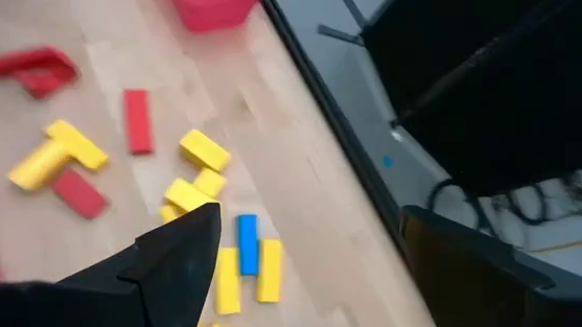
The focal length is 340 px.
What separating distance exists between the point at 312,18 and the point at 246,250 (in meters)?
1.681

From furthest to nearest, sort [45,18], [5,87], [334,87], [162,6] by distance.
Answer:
[334,87], [162,6], [45,18], [5,87]

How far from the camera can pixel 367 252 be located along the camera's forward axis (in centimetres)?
49.7

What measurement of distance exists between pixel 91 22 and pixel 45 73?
0.109m

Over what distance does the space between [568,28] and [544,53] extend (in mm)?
95

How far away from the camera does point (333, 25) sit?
6.112ft

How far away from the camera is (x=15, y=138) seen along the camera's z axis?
0.394 metres

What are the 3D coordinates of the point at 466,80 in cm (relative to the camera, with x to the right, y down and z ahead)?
(69.7, -32.9, 134.5)

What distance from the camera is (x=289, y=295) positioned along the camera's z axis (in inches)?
17.29

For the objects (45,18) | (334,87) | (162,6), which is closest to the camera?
(45,18)

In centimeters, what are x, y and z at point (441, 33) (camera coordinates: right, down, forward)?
(62.0, -53.5, 138.9)

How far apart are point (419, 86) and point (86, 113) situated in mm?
1441

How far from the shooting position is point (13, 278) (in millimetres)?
348

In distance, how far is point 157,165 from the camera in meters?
0.440

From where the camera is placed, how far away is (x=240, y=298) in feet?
1.369

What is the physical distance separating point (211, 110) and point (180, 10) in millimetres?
173

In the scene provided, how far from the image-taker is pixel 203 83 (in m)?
0.507

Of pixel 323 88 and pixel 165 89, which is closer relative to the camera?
pixel 165 89

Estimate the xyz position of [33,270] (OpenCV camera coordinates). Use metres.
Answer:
(-0.278, 0.115, 0.356)

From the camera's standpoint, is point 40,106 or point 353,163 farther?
point 353,163

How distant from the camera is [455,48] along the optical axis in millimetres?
1349

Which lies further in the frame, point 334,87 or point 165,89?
point 334,87

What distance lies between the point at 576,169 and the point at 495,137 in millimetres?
282
